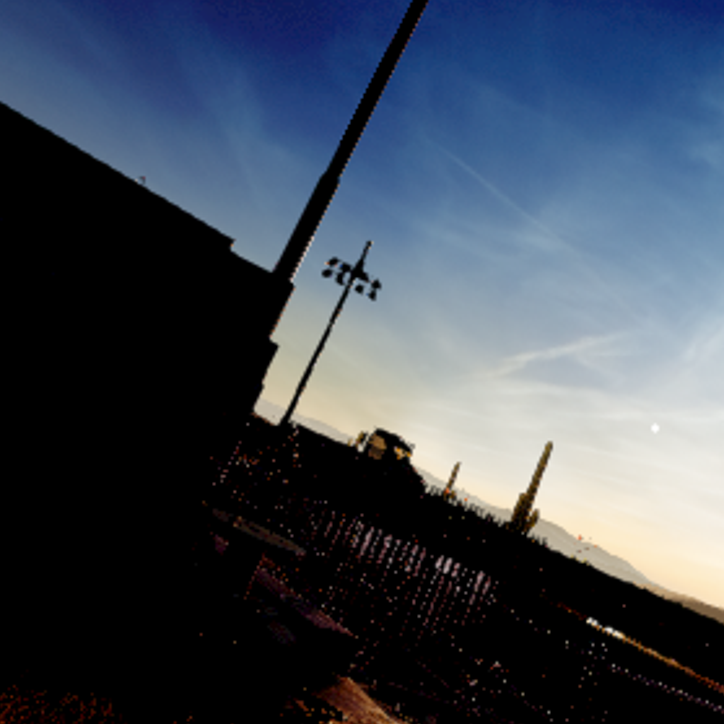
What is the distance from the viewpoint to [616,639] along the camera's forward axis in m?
36.1

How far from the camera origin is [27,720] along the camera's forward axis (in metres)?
4.47

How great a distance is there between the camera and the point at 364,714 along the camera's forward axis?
7560 millimetres

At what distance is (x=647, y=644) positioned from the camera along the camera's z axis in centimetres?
3765

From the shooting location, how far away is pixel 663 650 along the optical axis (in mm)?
36883

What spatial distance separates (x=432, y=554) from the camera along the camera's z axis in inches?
1536
